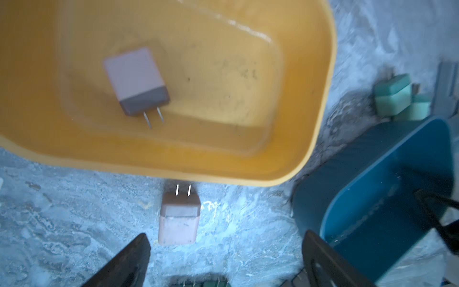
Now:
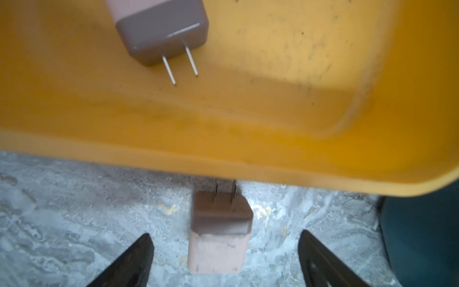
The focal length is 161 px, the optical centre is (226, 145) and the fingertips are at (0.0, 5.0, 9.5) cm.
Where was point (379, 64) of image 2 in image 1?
[276, 112]
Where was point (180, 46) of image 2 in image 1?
[154, 107]
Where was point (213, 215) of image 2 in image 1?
[174, 205]
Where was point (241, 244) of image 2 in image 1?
[193, 223]
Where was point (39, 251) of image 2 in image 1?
[50, 238]
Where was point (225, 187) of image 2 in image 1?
[185, 189]
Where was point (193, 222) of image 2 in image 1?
[162, 210]
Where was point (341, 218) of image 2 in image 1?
[266, 209]
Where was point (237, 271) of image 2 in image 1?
[191, 243]
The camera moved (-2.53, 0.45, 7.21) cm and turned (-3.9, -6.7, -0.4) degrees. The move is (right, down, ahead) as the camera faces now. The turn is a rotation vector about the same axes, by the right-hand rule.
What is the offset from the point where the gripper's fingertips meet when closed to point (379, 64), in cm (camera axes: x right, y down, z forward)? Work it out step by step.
Same point in image 1: (276, 112)
Lens distortion: small
Without the rotation = (276, 112) rotated by (3.9, 6.7, 0.4) degrees = (299, 99)
Parallax in x = 299 - 379 = -80 px
Pixels from centre = 299 - 226 = 73 px
Depth = (focal length * move right - pixels from centre * move ahead) / parallax = (161 * (-2.53) - 73 * 7.21) / (-80) = (-407.33 - 526.33) / (-80) = -933.66 / (-80) = 11.7 cm
Right of the camera ≈ 11.2 cm
Down from the camera ≈ -5.5 cm
From the fingertips = (right, down, depth) - fingertips = (11.2, -5.5, 11.7) - (0.0, 5.0, 9.5) = (11.2, -10.5, 2.2) cm
Would the fingertips close on that exact spot? no
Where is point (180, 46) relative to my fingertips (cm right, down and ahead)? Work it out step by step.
Same point in image 1: (154, 107)
Lens distortion: small
Without the rotation = (154, 107) rotated by (3.9, 6.7, 0.4) degrees = (175, 97)
Parallax in y = 97 - 46 = 51 px
Pixels from centre = 97 - 145 = -48 px
Depth = (focal length * move down - pixels from centre * move ahead) / parallax = (161 * 0.45 - (-48) * 7.21) / 51 = (72.45 - (-346.08)) / 51 = 418.53 / 51 = 8.2 cm
Right of the camera ≈ -2.3 cm
Down from the camera ≈ -4.7 cm
From the fingertips = (right, down, depth) - fingertips = (-2.3, -4.7, 8.2) - (0.0, 5.0, 9.5) = (-2.3, -9.7, -1.3) cm
Would the fingertips close on that exact spot? no
